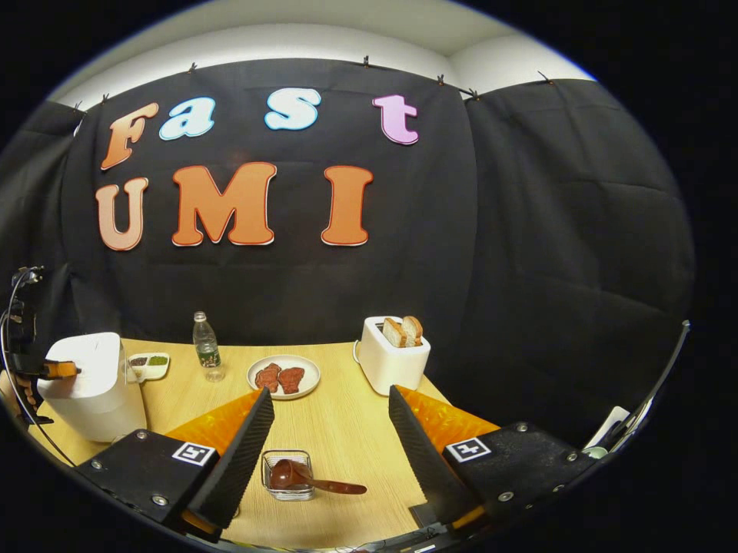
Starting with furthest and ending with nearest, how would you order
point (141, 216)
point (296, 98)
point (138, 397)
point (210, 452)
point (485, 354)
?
point (485, 354) > point (296, 98) > point (141, 216) > point (138, 397) > point (210, 452)

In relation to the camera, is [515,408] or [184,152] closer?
[184,152]

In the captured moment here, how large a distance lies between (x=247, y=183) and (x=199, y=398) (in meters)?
0.728

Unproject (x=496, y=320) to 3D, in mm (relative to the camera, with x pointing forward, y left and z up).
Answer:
(846, -500, -184)

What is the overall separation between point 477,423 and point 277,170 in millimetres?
824

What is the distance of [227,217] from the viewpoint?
66.8 centimetres

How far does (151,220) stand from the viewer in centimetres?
56.7

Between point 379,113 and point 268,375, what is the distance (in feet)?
3.496

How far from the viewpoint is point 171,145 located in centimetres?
52.0

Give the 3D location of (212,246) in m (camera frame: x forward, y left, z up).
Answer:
(0.671, 0.496, 0.113)

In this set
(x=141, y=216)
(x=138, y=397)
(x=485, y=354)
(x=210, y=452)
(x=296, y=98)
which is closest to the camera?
(x=210, y=452)

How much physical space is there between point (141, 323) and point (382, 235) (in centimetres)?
98.8

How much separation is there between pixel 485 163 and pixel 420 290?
673mm

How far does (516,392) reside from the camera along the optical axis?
700 millimetres

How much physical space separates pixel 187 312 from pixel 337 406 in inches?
24.81

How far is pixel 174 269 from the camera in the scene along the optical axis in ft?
2.095

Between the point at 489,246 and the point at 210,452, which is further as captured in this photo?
the point at 489,246

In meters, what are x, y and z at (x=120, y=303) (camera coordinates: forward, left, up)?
(0.562, 0.921, -0.113)

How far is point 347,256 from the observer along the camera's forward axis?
81.7 centimetres

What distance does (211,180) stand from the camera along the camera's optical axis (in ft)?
2.024

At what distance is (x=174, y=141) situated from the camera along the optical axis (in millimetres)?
520

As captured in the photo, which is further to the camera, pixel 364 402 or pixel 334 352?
pixel 334 352

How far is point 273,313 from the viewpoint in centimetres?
78.4
